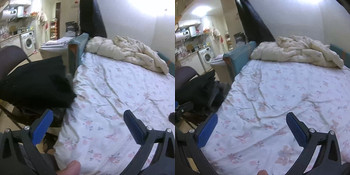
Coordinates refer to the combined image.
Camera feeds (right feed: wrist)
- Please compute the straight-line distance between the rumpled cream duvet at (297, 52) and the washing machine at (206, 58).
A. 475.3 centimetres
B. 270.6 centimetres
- B
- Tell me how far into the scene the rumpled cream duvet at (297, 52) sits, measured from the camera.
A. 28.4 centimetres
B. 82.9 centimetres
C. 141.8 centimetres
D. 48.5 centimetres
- B
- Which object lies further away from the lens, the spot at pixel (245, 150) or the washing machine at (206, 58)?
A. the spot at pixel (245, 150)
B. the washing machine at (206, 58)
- B
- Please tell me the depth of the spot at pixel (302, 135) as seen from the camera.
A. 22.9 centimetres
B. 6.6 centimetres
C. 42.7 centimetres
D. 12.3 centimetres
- B
